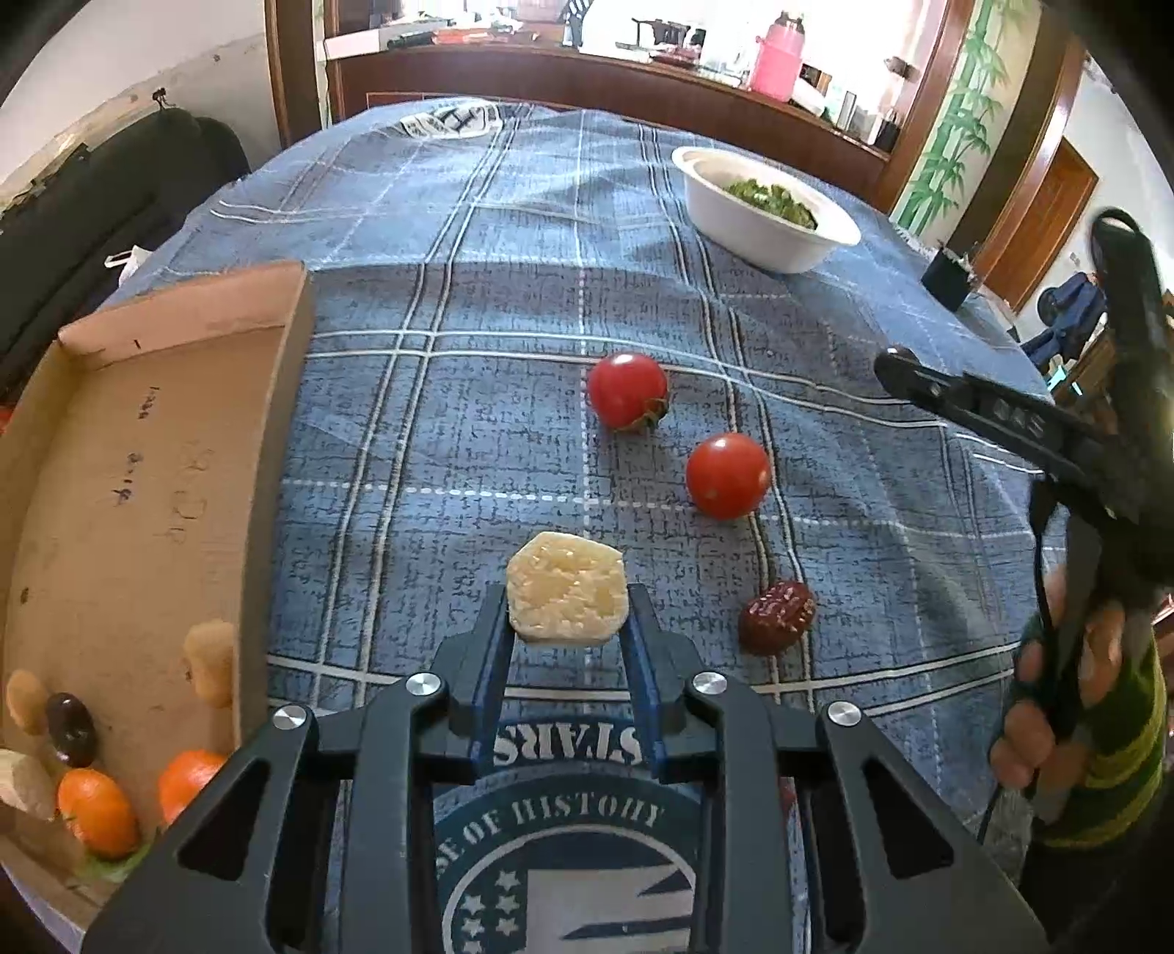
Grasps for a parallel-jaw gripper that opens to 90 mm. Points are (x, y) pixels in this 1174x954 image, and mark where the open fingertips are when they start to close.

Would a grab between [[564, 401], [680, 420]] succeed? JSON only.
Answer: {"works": true}

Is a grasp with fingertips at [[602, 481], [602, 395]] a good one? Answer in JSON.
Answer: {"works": false, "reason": "finger_hits_object"}

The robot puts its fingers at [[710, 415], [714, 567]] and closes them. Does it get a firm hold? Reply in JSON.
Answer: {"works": true}

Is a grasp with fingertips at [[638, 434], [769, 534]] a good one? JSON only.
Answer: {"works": false, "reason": "blocked"}

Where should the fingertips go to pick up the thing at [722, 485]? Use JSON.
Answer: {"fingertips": [[668, 443], [772, 528]]}

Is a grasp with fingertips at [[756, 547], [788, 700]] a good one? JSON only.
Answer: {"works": true}

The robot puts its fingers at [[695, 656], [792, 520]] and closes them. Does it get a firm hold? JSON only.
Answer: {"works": false, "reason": "slips"}

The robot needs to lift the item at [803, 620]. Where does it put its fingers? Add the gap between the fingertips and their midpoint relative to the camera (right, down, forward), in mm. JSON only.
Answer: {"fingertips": [[739, 572], [803, 668]], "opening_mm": 44, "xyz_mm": [75, 51, 146]}

